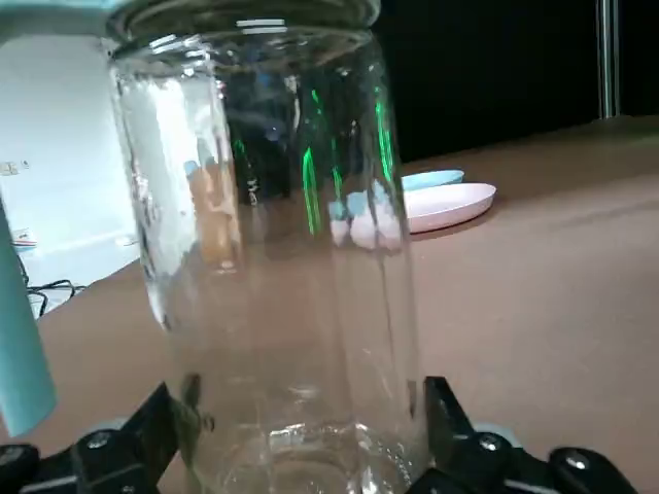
- How much higher or lower than the tool line is the white plate at (454,211), as seen by the wrist camera?
- 5.9 centimetres up.
- What left-right shift would put the TCP in line with the white plate at (454,211)?
- 14.1 centimetres right.
- Distance from the jaw tips to the white plate at (454,211) along the approach axis?
- 30.2 centimetres.
